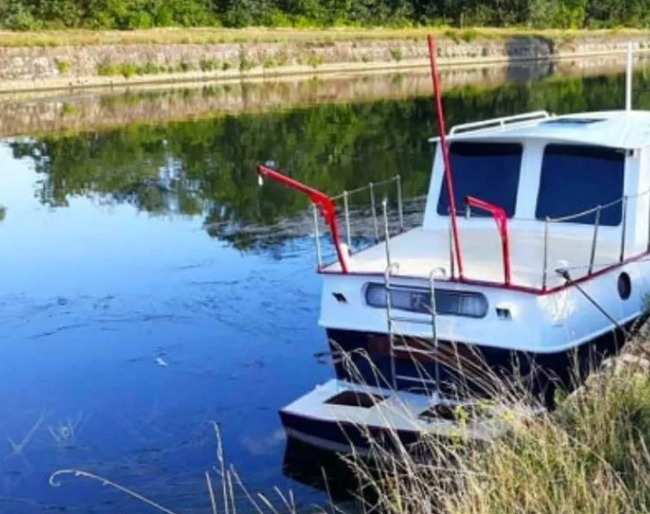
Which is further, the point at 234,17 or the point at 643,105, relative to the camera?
the point at 234,17

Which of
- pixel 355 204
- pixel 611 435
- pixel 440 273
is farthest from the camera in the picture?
pixel 355 204

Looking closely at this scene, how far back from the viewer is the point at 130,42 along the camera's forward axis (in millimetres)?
49878

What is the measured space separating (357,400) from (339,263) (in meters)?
1.21

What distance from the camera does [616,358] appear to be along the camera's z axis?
7654 mm

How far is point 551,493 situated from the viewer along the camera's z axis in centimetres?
561

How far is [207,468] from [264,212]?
34.9ft

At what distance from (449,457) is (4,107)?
1363 inches

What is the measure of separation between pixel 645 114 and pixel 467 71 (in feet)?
156

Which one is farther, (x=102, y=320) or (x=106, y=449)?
(x=102, y=320)

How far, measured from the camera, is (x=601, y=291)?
29.3ft

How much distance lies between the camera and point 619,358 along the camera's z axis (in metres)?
7.62

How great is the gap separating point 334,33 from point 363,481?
5488 cm

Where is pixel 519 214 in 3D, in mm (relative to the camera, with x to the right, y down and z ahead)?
(1929, -418, 10101)

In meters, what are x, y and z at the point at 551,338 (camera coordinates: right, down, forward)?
(1.85, 0.66, 8.29)

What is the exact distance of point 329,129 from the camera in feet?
98.7

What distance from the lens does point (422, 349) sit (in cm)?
854

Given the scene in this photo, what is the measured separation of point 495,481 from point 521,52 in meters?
65.6

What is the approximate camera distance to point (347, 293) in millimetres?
8883

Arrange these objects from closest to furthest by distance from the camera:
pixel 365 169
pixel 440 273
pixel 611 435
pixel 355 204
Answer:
pixel 611 435 < pixel 440 273 < pixel 355 204 < pixel 365 169

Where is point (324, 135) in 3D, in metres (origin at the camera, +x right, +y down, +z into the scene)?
(-0.02, -3.45, 28.75)

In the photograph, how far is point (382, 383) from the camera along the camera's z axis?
886 cm

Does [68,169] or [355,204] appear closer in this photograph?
[355,204]
